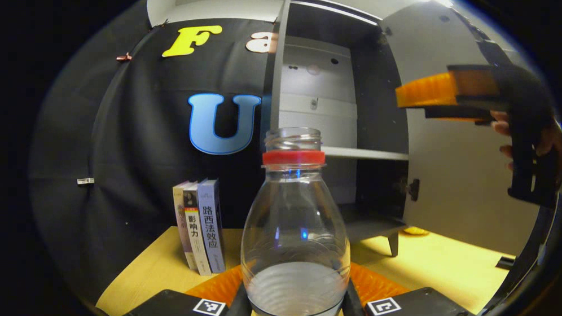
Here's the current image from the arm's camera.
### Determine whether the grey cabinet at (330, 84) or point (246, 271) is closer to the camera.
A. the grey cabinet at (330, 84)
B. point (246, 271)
B.

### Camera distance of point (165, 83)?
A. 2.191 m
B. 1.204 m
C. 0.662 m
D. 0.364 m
C.

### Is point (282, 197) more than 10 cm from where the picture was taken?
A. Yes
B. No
B.

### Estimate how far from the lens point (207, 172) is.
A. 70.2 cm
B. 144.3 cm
A.

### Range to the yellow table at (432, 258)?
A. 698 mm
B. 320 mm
B.

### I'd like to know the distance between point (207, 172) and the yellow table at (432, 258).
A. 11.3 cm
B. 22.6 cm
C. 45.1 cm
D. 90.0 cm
D.

